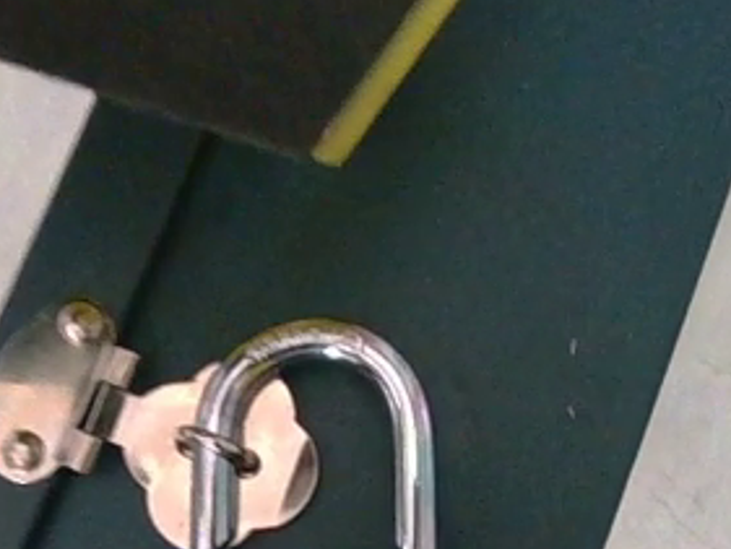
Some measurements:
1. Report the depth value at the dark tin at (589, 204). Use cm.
12.3 cm.
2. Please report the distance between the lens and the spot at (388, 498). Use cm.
11.5 cm.
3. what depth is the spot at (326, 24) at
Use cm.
8.3 cm.
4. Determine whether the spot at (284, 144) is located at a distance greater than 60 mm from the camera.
Yes.
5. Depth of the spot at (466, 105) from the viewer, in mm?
127 mm.
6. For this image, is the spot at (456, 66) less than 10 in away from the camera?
Yes.
